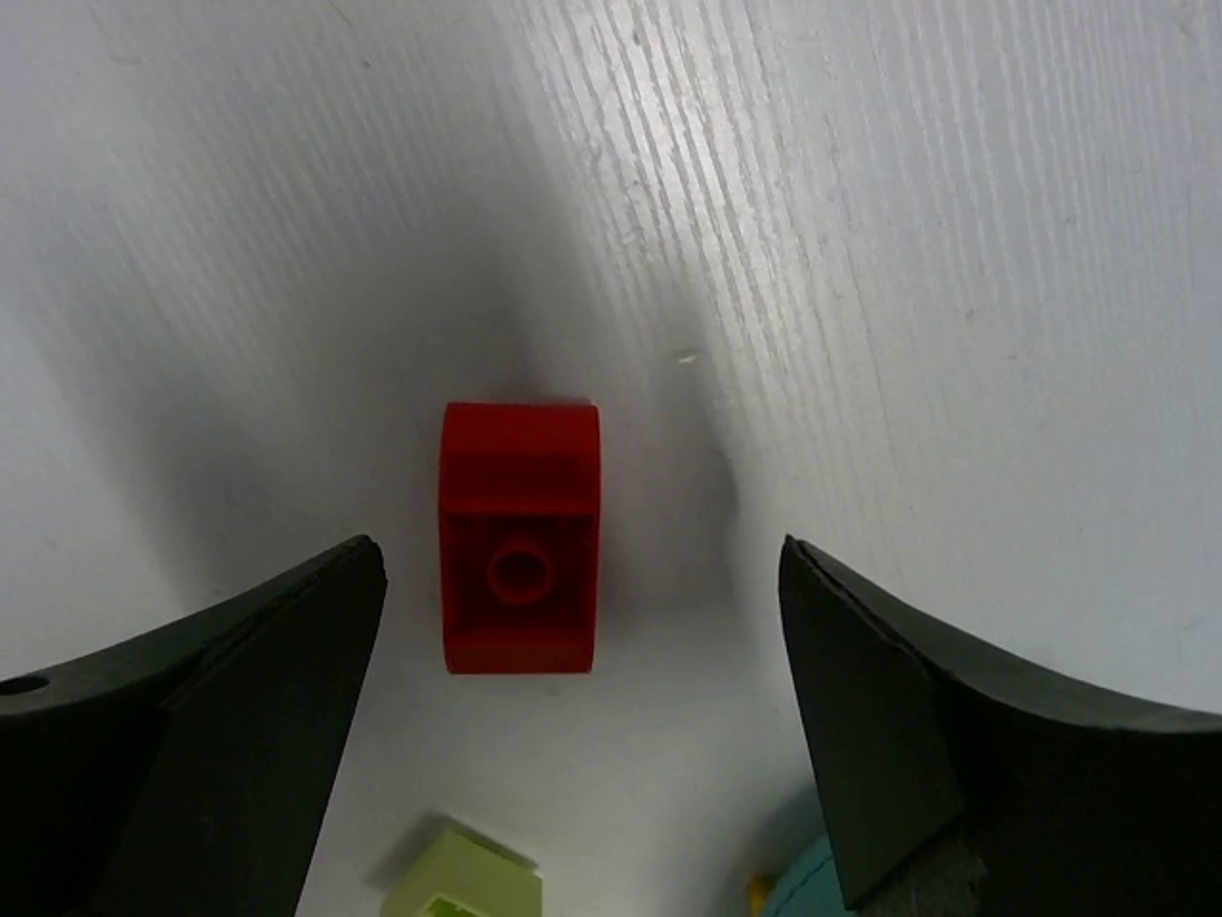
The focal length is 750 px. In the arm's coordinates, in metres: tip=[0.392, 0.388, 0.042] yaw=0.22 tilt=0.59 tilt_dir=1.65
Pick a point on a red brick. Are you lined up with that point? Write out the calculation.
Red brick: at (520, 537)
Spot straight below the gripper: (579, 550)
Gap right in the image ≈ -0.011 m
Gap up in the image ≈ 0.004 m
Image right, in the arm's axes = (cos(yaw), sin(yaw)) = (cos(0.22), sin(0.22)) = (0.976, 0.218)
Image up, in the arm's axes = (-sin(yaw), cos(yaw)) = (-0.218, 0.976)
Move = gap right * image right + gap up * image up = -0.011 * (0.976, 0.218) + 0.004 * (-0.218, 0.976) = (-0.012, 0.002) m
Target = tip + move = (0.392, 0.388) + (-0.012, 0.002) = (0.380, 0.390) m
Distance to move = sqrt((-0.012)^2 + 0.002^2) = 0.012 m
Lined up (within 0.02 m)? 0.012 < 0.02, so yes
